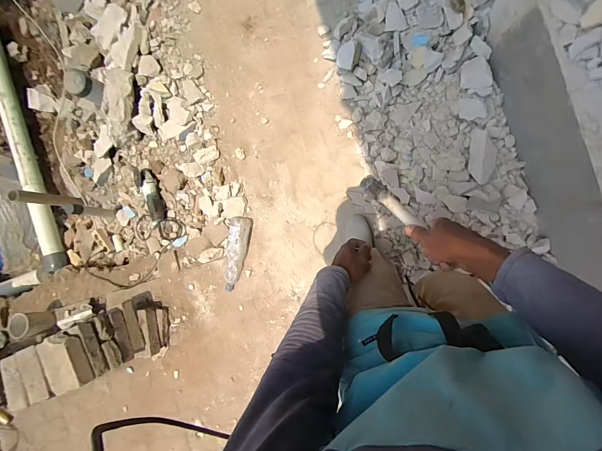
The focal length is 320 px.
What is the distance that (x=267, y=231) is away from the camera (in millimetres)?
1540

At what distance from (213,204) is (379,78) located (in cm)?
95.7

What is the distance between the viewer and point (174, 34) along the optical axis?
1.708 metres

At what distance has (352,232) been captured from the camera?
1.433 m

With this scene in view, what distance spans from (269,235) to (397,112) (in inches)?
30.97

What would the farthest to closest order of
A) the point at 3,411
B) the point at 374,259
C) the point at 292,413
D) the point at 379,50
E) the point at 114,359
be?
the point at 3,411
the point at 114,359
the point at 379,50
the point at 374,259
the point at 292,413

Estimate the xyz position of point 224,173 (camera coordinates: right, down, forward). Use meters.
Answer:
(-0.373, -0.253, 1.568)

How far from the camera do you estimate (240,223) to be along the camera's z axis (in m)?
1.484

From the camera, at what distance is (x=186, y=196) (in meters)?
1.628

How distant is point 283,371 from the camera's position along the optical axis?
39.7 cm

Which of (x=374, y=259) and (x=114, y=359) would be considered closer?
(x=374, y=259)

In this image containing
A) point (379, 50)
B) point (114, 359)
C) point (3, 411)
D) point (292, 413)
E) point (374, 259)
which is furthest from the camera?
point (3, 411)

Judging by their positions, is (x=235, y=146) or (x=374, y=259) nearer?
(x=374, y=259)

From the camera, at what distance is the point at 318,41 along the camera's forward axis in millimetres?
1509

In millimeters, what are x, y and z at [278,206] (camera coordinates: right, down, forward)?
(-105, -89, 1523)

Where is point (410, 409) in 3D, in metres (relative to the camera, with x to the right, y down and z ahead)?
(0.096, 0.162, 0.282)

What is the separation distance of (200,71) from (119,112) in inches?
17.53

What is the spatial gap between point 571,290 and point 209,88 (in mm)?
1664

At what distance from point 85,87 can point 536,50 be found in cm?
196.2

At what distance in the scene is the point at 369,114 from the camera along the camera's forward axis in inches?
55.37

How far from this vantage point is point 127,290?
175.3 cm

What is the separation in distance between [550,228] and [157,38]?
6.642 ft

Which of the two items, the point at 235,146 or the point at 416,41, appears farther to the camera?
the point at 235,146
